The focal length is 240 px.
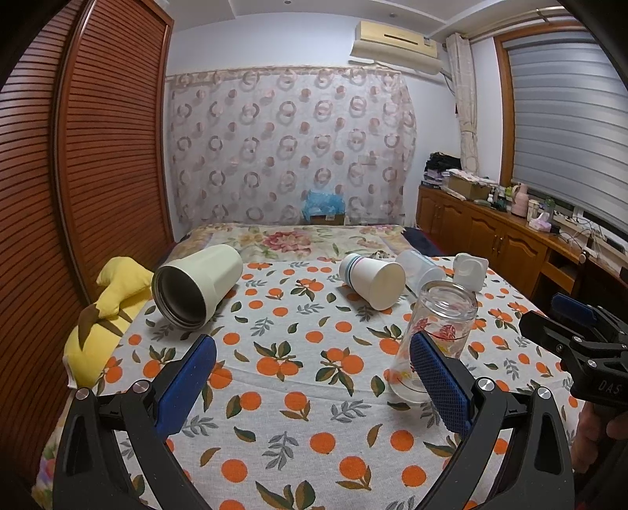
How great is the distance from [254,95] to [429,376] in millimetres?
2270

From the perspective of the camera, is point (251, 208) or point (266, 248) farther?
point (251, 208)

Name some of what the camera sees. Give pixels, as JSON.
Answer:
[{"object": "yellow plush", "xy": [106, 314]}]

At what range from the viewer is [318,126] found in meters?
1.87

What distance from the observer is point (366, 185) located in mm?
2119

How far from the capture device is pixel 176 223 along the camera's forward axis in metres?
2.05

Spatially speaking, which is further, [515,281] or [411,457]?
[515,281]

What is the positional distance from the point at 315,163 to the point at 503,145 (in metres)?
1.69

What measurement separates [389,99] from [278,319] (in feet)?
7.51

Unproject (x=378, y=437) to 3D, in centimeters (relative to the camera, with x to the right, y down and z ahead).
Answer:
(5.5, 14.4, 16.2)

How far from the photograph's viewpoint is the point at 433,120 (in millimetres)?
1864

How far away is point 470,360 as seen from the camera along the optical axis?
22.8 centimetres

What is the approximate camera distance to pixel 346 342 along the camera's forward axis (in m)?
0.27

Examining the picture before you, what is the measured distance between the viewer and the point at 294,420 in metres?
0.18

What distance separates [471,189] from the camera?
146.9cm

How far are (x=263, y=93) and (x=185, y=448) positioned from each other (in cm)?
227.8

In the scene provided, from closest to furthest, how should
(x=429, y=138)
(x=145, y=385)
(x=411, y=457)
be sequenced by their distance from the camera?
1. (x=145, y=385)
2. (x=411, y=457)
3. (x=429, y=138)

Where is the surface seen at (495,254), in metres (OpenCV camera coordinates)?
(1.194, -0.085, 1.252)
